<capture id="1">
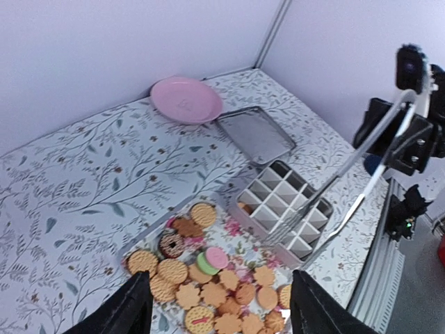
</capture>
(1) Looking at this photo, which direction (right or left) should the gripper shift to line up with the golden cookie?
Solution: Left.
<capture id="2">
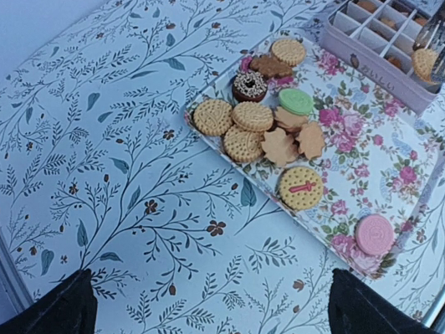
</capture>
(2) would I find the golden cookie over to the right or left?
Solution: Right.
